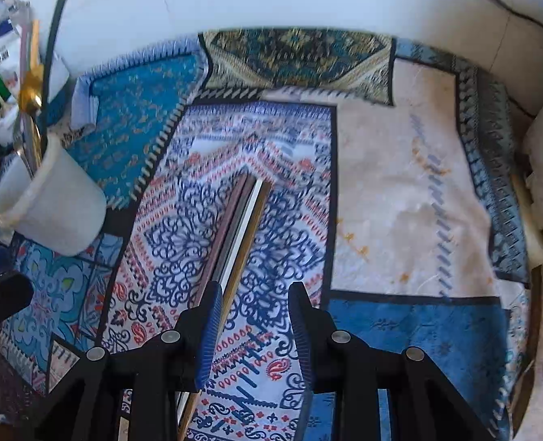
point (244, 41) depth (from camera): 255 millimetres
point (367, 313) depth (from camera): 160 millimetres
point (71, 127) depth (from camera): 246 millimetres
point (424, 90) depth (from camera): 243 millimetres
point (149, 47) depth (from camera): 266 millimetres
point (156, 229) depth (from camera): 197 millimetres
